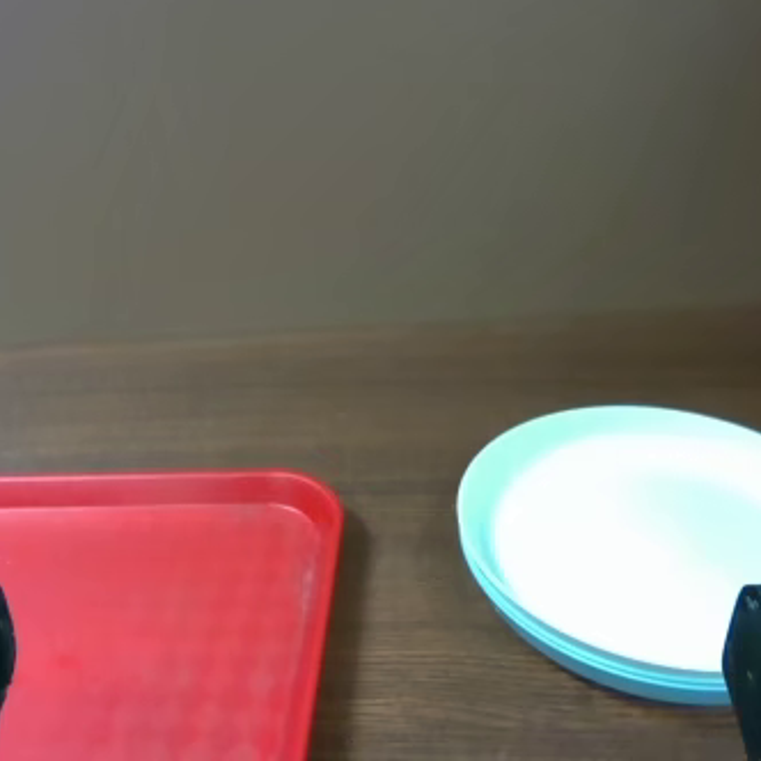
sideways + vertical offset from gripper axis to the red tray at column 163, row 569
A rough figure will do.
0.11 metres left, 0.19 metres down.
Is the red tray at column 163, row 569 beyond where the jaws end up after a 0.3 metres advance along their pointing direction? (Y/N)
N.
